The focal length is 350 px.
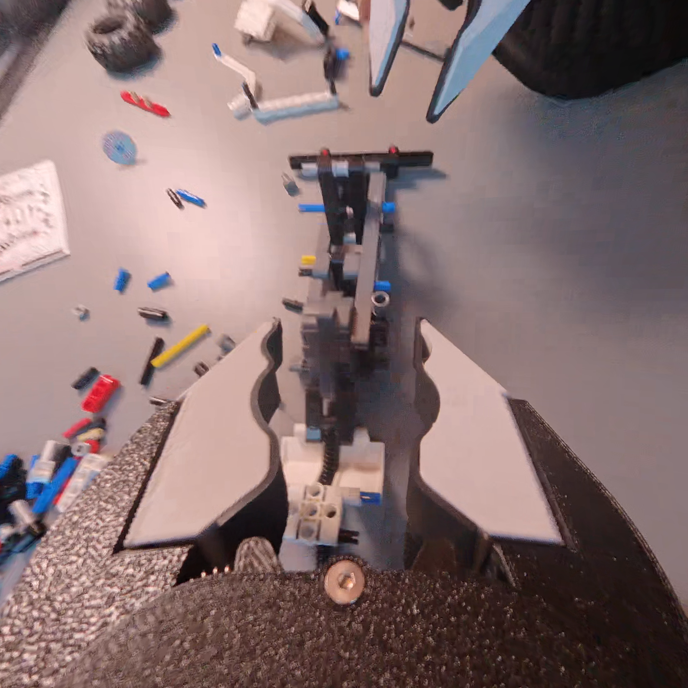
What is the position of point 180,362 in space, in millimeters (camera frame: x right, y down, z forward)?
(-102, 12, 222)

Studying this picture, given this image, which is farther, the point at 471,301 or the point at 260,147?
the point at 260,147

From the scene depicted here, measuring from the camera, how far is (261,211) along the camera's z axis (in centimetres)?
26.2

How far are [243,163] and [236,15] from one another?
19.7 centimetres

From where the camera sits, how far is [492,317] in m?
0.208

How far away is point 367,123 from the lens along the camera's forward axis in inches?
11.15

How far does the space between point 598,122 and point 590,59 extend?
0.043 metres

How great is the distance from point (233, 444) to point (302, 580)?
36 millimetres

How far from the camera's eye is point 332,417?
0.172 meters

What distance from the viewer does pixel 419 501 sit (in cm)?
7.3

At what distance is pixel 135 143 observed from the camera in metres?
0.307

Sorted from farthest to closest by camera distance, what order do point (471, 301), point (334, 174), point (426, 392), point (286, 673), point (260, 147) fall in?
point (260, 147) → point (471, 301) → point (334, 174) → point (426, 392) → point (286, 673)

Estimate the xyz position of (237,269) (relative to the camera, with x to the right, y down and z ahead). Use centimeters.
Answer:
(-7.2, -5.0, 24.5)

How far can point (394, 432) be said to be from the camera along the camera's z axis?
189 millimetres

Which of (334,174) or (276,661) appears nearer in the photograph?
(276,661)

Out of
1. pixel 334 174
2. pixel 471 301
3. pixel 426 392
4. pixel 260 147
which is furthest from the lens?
pixel 260 147

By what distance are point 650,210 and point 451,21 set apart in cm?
24.0

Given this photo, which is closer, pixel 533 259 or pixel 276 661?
pixel 276 661

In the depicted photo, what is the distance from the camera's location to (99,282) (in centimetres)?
25.4

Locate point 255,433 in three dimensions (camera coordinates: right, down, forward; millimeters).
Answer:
(-21, 22, 83)

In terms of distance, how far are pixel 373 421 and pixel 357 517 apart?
5.0 cm

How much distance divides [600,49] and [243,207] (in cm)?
27.7

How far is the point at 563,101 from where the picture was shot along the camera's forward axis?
26.6cm
